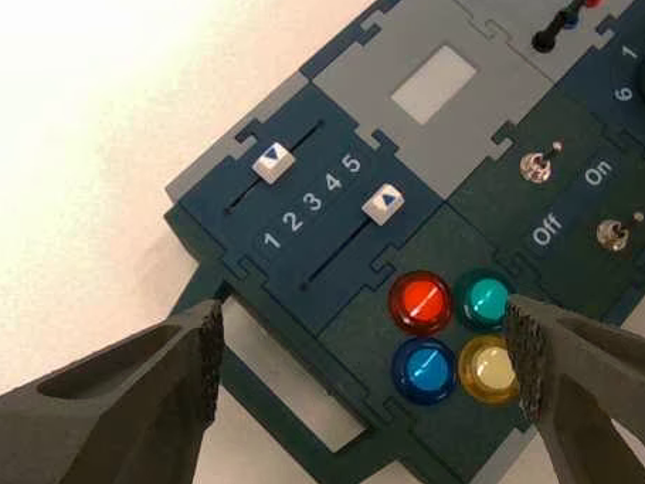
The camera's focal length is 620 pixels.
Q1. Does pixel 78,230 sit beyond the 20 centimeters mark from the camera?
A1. yes

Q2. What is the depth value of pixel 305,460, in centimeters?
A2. 30.3

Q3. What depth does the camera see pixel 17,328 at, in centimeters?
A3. 37.3

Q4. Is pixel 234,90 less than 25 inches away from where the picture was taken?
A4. yes

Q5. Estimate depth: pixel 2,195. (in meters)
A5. 0.391

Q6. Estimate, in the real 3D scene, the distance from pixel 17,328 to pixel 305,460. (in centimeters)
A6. 19.8

